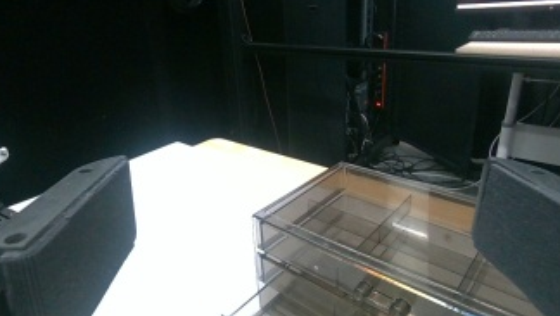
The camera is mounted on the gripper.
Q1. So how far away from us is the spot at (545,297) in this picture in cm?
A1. Its depth is about 8 cm.

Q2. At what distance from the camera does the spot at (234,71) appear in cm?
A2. Somewhere near 148 cm.

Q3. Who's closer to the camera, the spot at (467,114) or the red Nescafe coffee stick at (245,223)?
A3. This photo doesn't show any red Nescafe coffee stick.

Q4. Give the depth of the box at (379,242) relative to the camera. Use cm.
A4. About 31 cm.

